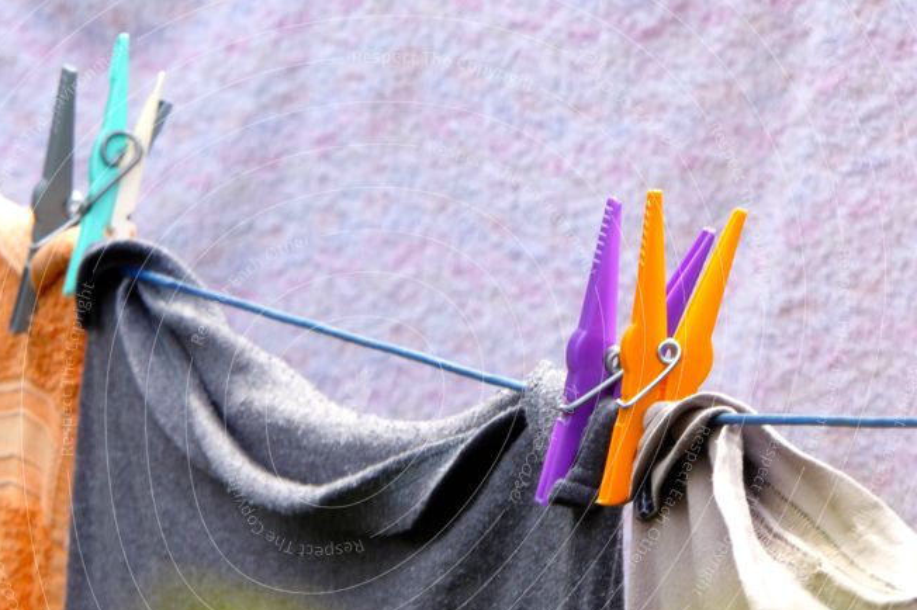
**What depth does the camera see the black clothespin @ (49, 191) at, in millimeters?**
601 millimetres

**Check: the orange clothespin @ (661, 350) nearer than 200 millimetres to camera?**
no

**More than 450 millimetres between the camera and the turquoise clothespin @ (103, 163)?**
yes

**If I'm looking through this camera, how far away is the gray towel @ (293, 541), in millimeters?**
577 millimetres

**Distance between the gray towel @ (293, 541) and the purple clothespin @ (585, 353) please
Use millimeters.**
116 millimetres

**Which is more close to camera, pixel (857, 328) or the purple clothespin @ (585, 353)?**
the purple clothespin @ (585, 353)

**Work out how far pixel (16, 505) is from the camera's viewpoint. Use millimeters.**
625 millimetres

